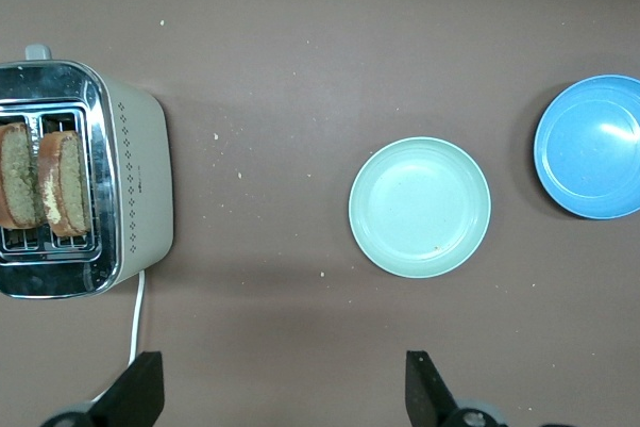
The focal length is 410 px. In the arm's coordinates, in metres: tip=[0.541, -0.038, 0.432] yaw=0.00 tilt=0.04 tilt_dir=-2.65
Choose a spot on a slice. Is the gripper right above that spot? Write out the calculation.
Slice: at (14, 204)
Where the gripper would land: (315, 214)
Offset right in the picture ≈ -0.281 m
Offset up in the picture ≈ 0.042 m
Picture right, in the arm's axes = (cos(yaw), sin(yaw)) = (cos(0.00), sin(0.00)) = (1.000, 0.000)
Picture up, in the arm's axes = (-sin(yaw), cos(yaw)) = (0.000, 1.000)
Move = offset right * picture right + offset up * picture up = -0.281 * (1.000, 0.000) + 0.042 * (0.000, 1.000) = (-0.281, 0.042) m
Goal = tip + move = (0.541, -0.038) + (-0.281, 0.042) = (0.260, 0.004) m
Length of the move = sqrt((-0.281)^2 + 0.042^2) = 0.284 m
Lined up (within 0.02 m)? 0.284 >= 0.02, so no
